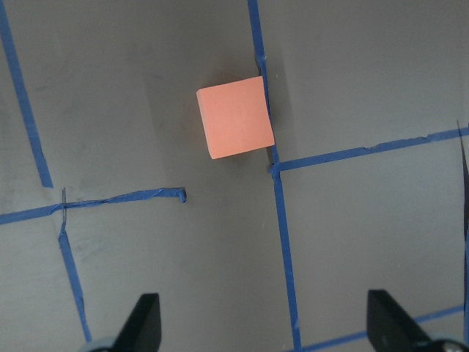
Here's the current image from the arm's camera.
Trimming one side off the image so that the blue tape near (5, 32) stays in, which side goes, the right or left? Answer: Right
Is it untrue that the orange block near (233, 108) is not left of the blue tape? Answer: No
